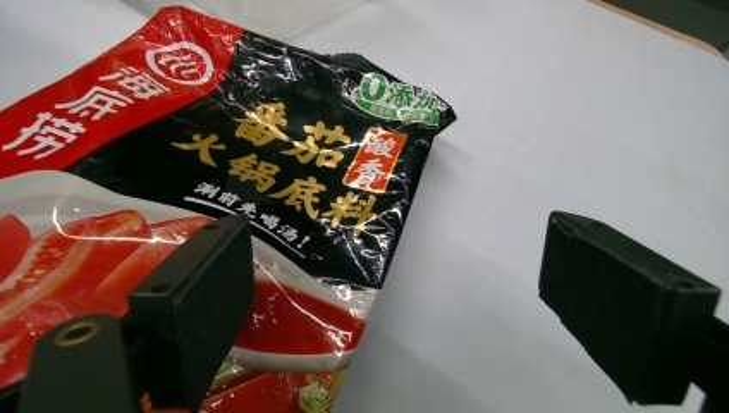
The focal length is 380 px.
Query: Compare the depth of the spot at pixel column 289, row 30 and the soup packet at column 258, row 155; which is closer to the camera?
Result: the soup packet at column 258, row 155
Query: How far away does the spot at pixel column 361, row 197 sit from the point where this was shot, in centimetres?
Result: around 13.7 centimeters
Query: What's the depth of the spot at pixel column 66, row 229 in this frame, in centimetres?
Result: around 9.7 centimeters
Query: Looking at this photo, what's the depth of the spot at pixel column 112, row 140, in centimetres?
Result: around 12.1 centimeters
